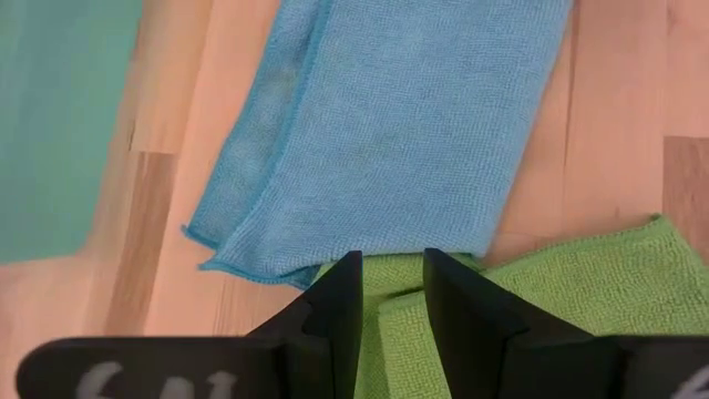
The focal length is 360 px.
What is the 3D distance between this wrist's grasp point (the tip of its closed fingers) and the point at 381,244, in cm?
7.6

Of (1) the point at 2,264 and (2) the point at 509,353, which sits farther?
(1) the point at 2,264

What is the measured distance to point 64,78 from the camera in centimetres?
25.4

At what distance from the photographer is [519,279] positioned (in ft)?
0.541

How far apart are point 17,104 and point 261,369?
0.337m

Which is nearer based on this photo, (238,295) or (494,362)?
(494,362)

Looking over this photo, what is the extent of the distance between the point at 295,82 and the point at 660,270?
209 mm

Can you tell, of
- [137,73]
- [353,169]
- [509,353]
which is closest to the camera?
[509,353]

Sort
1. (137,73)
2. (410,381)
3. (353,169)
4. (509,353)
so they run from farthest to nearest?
(137,73), (353,169), (410,381), (509,353)

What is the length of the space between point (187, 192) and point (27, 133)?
14.0 centimetres

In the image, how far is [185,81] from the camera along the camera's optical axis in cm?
23.3

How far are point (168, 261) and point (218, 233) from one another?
1.42 inches

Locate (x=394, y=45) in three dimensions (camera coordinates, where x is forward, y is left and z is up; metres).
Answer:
(0.208, -0.022, 0.091)

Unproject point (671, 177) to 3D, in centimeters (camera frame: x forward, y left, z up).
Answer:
(16.9, -15.0, 1.2)

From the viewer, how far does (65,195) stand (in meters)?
0.235

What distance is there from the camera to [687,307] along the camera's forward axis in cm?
15.4

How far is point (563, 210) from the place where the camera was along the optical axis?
17.6 centimetres

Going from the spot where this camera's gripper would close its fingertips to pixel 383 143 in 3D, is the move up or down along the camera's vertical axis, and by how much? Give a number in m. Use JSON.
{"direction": "up", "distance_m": 0.052}

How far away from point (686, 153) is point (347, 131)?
0.551ft

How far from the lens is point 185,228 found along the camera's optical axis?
8.43 inches

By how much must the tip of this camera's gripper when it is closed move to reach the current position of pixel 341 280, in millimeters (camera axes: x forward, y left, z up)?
(-28, 14, 1)

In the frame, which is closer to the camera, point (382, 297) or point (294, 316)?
point (294, 316)

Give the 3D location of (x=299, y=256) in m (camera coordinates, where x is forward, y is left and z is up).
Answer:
(0.197, 0.032, -0.029)

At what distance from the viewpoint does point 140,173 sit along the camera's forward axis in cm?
22.8

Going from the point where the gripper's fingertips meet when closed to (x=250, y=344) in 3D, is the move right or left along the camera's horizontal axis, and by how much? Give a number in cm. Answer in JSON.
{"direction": "left", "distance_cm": 2.1}

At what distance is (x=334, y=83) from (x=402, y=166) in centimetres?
6.6

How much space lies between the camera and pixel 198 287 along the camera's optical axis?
20.7cm
